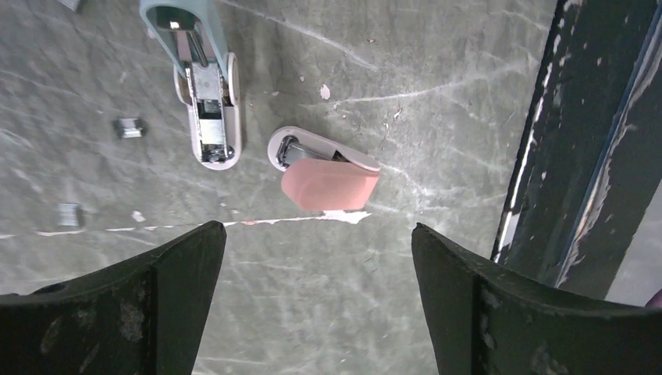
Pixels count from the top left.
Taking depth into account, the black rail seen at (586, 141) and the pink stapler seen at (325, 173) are 195 mm apart.
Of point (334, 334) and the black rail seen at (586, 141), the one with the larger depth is point (334, 334).
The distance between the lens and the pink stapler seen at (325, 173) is 165 mm.
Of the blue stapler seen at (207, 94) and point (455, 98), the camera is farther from point (455, 98).
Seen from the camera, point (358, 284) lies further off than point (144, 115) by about 75 mm.
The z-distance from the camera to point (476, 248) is 264 mm.
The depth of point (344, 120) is 206 mm.
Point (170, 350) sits 100 mm from the camera.
